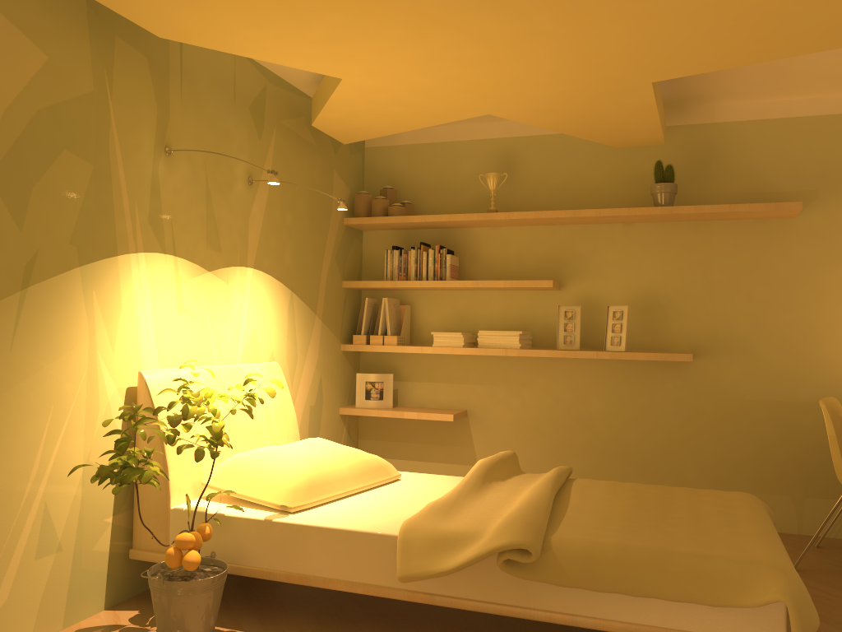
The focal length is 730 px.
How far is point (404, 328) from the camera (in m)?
4.595
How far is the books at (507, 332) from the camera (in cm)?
440.9
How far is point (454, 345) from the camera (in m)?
4.510
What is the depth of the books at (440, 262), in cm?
454.8
